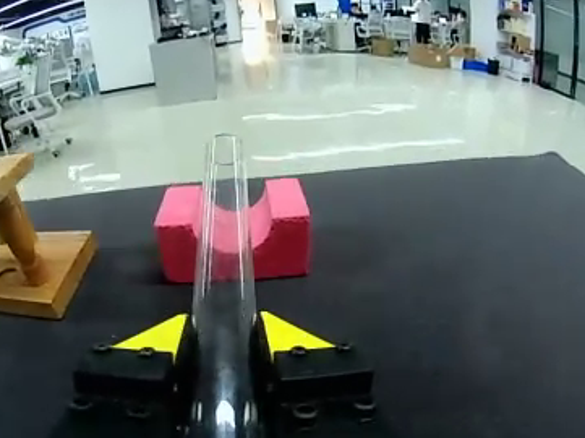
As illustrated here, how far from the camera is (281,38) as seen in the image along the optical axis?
529.7 centimetres

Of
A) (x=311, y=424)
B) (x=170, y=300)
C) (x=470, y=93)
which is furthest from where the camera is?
(x=470, y=93)

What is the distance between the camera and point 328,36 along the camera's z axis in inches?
216.68

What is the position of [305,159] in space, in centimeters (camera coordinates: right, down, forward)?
(9.0, -39.2, 226.9)

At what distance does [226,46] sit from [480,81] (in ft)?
13.414

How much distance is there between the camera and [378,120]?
9.599ft

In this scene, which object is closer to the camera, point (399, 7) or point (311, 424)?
point (311, 424)

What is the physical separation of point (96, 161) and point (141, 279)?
2.568 m

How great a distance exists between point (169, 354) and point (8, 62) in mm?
4894

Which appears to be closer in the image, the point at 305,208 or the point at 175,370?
the point at 175,370

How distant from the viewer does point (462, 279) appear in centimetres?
18.2

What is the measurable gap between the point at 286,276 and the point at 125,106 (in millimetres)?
4177

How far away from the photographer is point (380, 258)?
20.1cm

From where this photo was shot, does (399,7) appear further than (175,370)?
Yes

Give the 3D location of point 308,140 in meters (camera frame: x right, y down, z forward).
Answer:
(0.130, -0.592, 2.560)

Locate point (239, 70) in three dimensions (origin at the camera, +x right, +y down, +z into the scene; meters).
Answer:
(-0.726, -2.142, 4.585)

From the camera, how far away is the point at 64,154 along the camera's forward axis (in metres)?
2.437

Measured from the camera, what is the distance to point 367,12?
17.788 ft

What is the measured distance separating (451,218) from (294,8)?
611.7 cm

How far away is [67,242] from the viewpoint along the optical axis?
18.7 centimetres

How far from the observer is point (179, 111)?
3.295m

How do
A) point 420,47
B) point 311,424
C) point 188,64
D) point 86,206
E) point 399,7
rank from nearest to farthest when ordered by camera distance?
point 311,424, point 86,206, point 188,64, point 420,47, point 399,7

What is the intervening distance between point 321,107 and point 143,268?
10.585 feet
